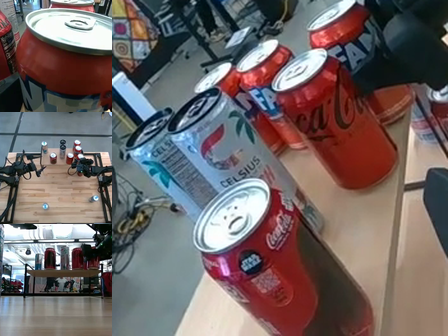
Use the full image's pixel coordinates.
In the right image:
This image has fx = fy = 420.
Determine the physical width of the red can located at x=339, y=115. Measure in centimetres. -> Roughly 5.8 cm.
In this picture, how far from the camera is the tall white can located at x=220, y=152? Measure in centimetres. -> Depth: 31.1 cm.
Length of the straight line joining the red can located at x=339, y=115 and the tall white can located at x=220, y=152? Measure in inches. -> Just about 4.1 in.
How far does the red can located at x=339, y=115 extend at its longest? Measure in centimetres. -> Around 12.9 cm long.
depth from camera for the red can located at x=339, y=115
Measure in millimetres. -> It's 335 mm away.
